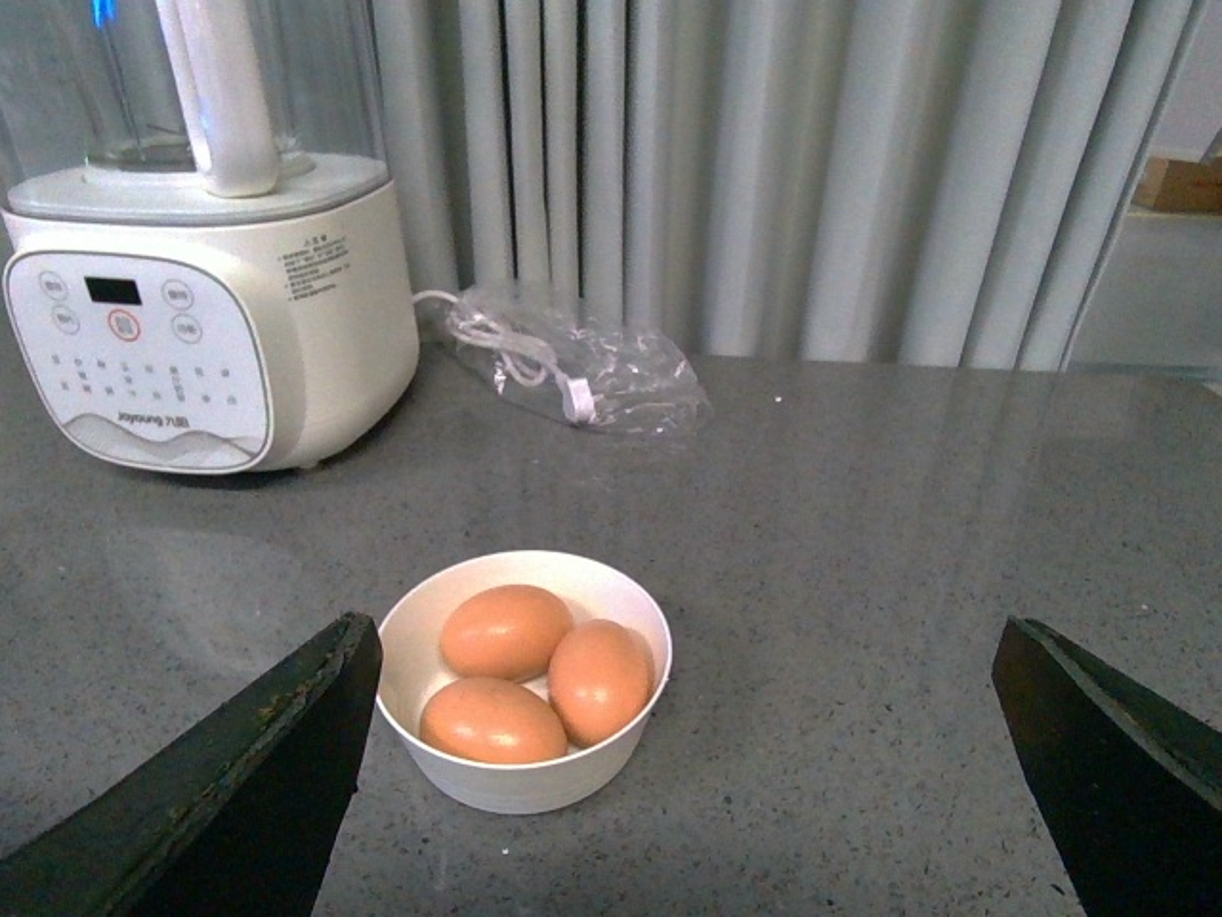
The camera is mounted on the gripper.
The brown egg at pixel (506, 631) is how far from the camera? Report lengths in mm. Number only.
319

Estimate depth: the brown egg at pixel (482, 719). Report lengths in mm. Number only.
276

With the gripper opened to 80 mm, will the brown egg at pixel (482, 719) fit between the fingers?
Yep.

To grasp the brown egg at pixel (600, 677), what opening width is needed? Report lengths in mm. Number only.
43

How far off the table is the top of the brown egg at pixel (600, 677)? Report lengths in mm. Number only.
44

